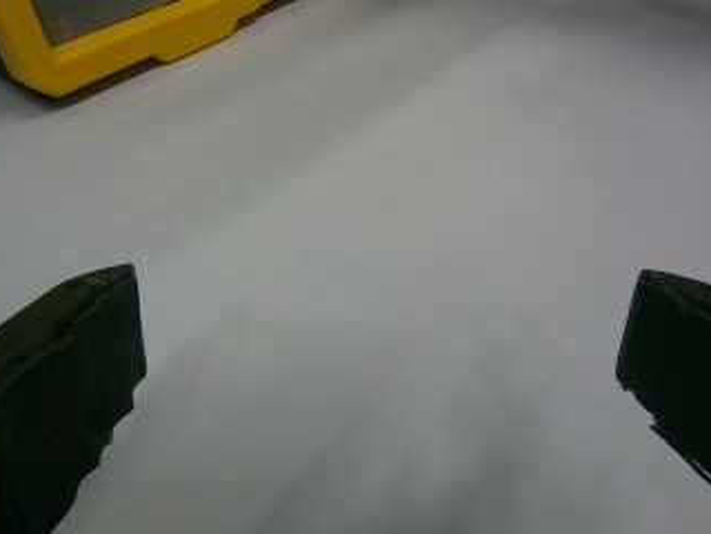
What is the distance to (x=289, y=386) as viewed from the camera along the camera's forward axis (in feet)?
0.49

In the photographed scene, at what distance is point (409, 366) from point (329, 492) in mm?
46

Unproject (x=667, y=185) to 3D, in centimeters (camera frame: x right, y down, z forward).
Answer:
(14.2, -3.7, 22.5)

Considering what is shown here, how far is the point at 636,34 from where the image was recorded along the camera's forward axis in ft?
1.09

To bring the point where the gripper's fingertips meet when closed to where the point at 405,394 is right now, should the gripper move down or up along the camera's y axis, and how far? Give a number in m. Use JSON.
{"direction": "down", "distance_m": 0.032}

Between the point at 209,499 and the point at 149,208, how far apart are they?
122mm

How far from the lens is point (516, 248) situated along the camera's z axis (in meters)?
0.19

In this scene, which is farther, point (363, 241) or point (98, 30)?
point (98, 30)

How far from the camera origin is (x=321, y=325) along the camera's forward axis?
16.4 centimetres

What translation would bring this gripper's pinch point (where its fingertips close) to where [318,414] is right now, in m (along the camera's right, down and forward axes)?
(-0.016, 0.036, 0.029)

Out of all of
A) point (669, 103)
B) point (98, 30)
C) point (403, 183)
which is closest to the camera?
point (403, 183)

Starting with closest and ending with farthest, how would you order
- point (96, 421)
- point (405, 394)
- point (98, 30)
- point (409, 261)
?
point (96, 421), point (405, 394), point (409, 261), point (98, 30)

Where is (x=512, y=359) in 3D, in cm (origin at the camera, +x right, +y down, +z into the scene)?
(5.1, 3.0, 16.0)

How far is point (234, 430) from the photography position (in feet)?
0.45

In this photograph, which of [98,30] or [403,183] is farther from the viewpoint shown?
[98,30]

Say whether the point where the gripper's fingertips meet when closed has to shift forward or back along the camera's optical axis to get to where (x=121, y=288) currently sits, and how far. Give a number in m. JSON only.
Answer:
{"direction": "back", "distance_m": 0.034}

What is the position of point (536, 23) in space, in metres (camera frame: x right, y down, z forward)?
(0.125, -0.169, 0.338)

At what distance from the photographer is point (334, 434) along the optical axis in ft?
0.46

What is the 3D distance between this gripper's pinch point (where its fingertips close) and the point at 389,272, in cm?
6.9

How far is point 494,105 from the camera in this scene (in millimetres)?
263

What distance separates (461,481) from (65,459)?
10.2 cm

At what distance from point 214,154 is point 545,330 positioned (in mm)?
161

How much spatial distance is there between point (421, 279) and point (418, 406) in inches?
1.98

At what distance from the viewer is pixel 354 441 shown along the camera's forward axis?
0.14 metres

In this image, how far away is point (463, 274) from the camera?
0.599 ft

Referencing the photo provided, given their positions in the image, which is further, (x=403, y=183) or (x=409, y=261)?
(x=403, y=183)

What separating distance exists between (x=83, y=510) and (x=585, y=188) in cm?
22.4
